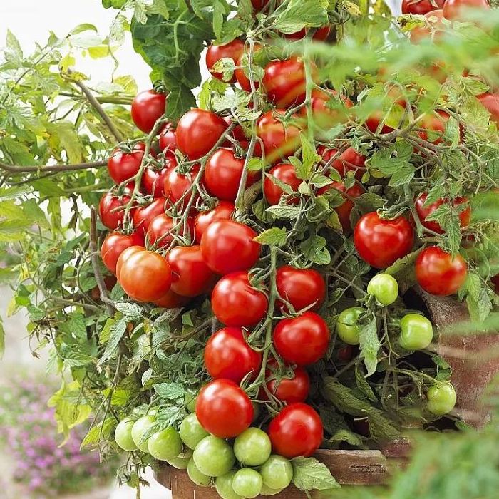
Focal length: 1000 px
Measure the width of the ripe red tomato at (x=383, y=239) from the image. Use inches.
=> Approximately 1.6 inches.
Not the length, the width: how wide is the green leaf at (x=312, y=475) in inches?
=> Approximately 0.8 inches.
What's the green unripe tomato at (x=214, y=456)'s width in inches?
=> Approximately 1.0 inches.
